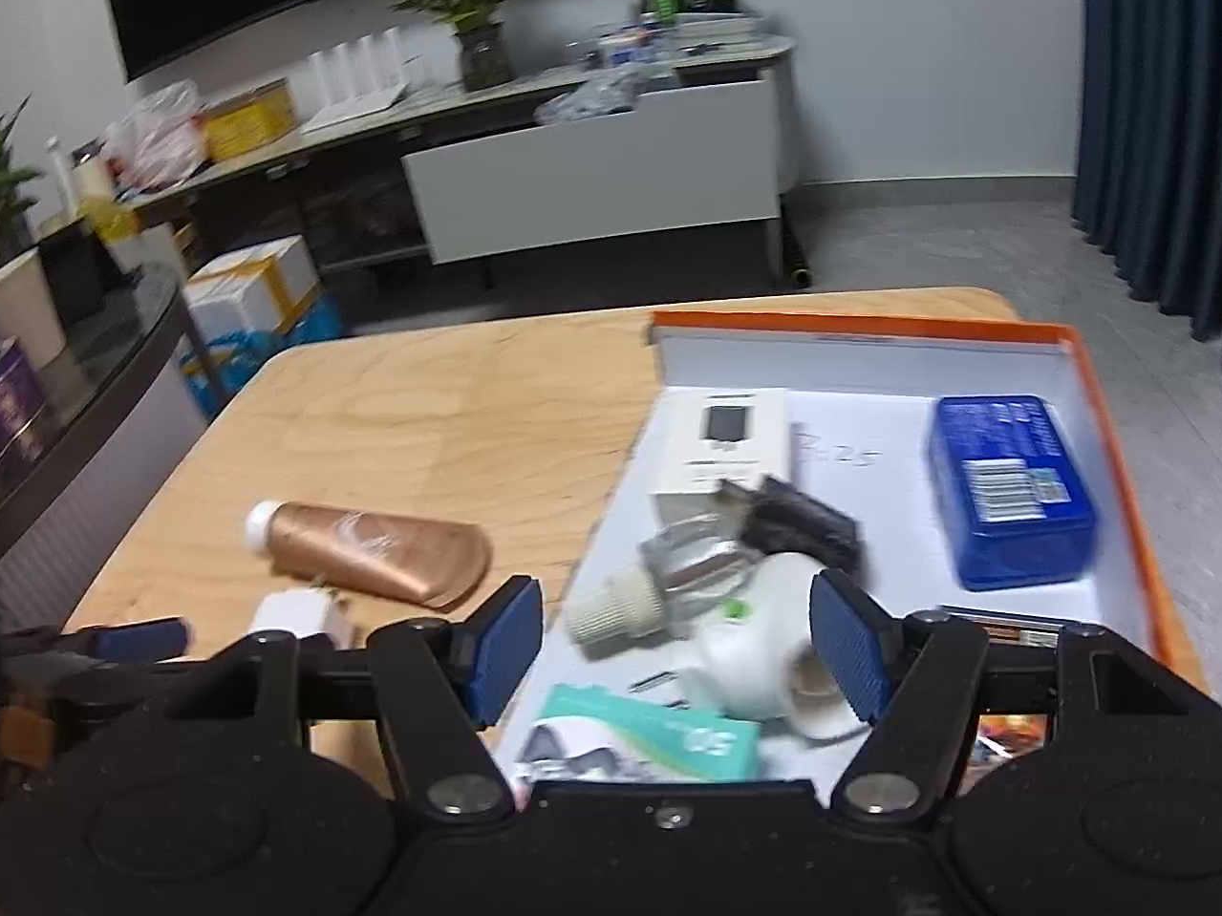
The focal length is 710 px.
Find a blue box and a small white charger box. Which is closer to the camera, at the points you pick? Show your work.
Blue box: at (1016, 512), depth ~ 25.0 cm
Small white charger box: at (724, 434), depth ~ 32.4 cm
Comparison: 25.0 < 32.4
Closer to the camera: blue box
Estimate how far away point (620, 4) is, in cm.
132.9
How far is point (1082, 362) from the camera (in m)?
0.301
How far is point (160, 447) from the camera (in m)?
0.569
